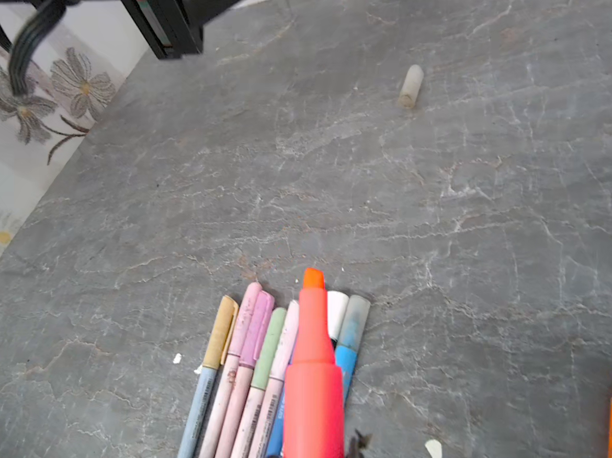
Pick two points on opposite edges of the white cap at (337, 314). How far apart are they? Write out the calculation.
Physical span ≈ 3.0 cm
Endpoints: (337, 291), (338, 335)
Span in the image = sqrt((338 - 337)^2 + (335 - 291)^2) = 44 px
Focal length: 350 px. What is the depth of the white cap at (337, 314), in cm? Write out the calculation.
Distance = focal length * physical span / span in the image = 350 * 3.0 / 44 = 23.9 cm
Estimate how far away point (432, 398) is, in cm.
21.2
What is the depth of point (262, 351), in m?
0.26
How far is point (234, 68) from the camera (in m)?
0.49
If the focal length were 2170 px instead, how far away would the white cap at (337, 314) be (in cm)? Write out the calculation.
Distance = focal length * physical span / span in the image = 2170 * 3.0 / 44 = 148.0 cm
